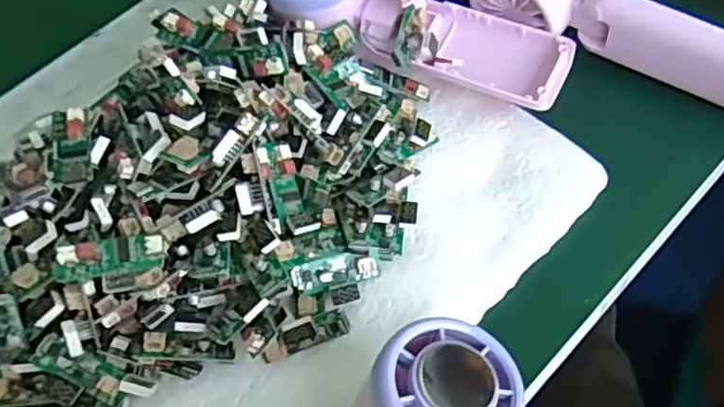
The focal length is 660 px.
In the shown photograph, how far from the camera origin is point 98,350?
292 millimetres

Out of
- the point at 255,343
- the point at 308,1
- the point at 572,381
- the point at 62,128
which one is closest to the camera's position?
the point at 255,343

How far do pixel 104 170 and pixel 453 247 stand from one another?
0.503ft

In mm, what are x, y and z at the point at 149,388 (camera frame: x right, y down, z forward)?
(-86, 77, 287)

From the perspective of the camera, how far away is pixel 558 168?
12.47 inches

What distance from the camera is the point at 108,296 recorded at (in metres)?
0.287

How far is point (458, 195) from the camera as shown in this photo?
0.322 m

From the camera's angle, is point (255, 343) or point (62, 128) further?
point (62, 128)

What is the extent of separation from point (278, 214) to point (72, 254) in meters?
0.079

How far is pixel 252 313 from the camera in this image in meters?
0.280

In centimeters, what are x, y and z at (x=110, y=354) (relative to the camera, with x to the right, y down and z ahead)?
(-10.2, 6.3, 29.3)

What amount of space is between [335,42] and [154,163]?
0.109 meters

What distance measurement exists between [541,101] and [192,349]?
195 millimetres

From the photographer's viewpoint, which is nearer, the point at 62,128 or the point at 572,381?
the point at 62,128

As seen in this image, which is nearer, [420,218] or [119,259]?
[119,259]

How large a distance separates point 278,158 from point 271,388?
10.0 cm

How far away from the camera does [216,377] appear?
29.8cm

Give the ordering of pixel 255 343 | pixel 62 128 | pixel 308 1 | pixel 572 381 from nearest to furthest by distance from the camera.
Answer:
1. pixel 255 343
2. pixel 62 128
3. pixel 308 1
4. pixel 572 381

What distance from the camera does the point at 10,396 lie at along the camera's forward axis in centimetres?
29.0

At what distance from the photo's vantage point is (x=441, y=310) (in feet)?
0.973

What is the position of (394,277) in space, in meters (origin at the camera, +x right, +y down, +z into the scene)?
(0.016, 0.035, 0.306)

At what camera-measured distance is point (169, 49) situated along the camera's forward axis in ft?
1.119

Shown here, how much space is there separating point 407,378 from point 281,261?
8.6cm
